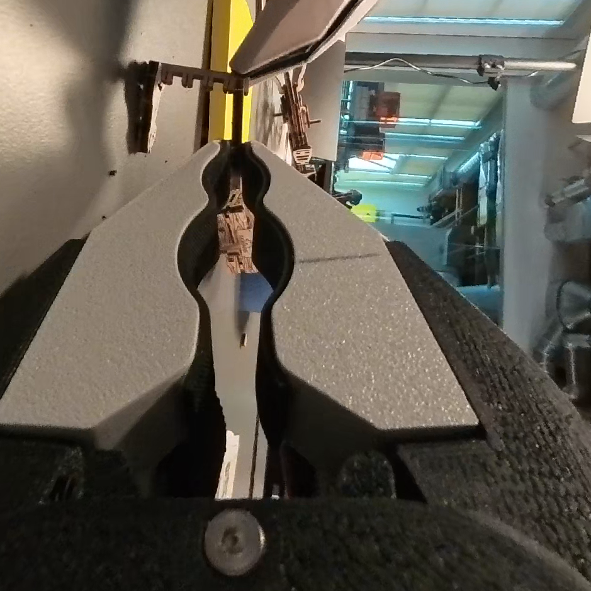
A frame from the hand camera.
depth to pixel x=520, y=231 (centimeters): 517.9
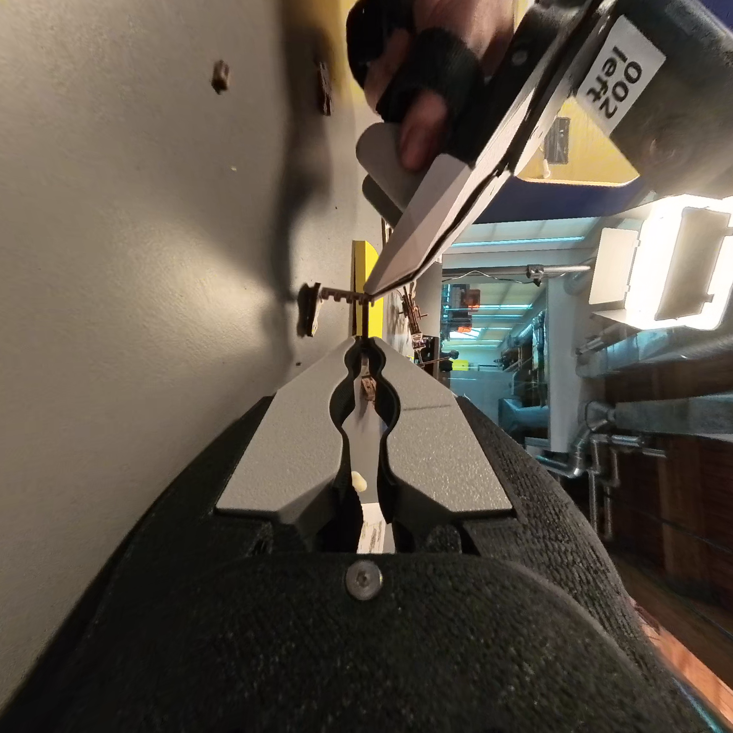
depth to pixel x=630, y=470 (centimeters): 394.2
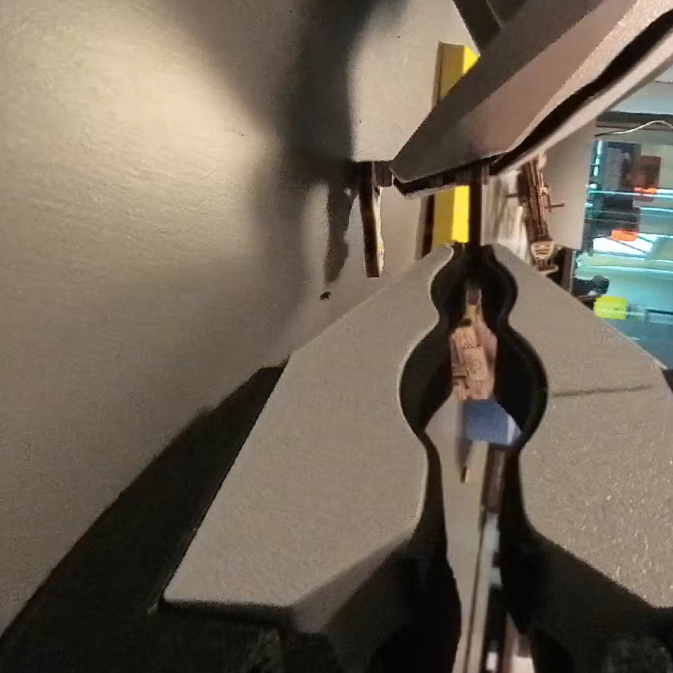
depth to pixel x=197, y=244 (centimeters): 9.5
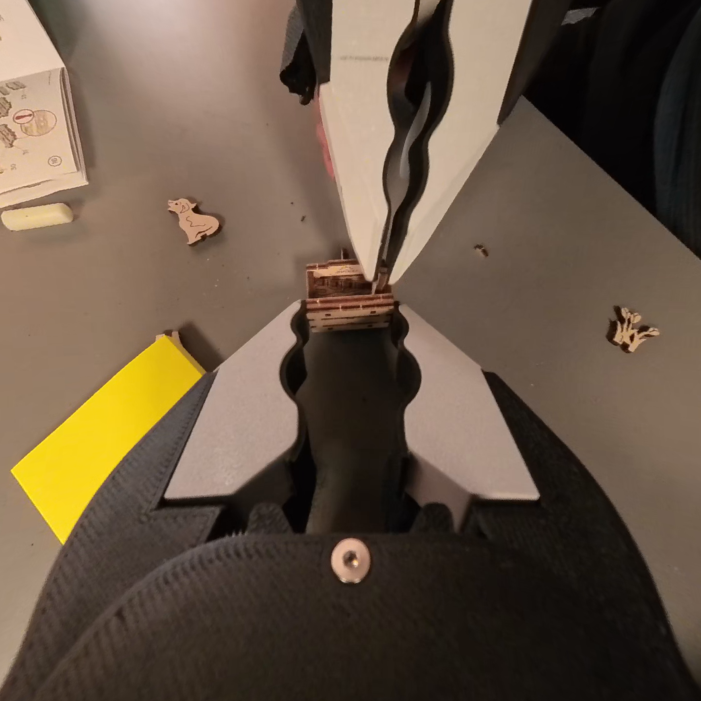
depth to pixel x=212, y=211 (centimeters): 17.0
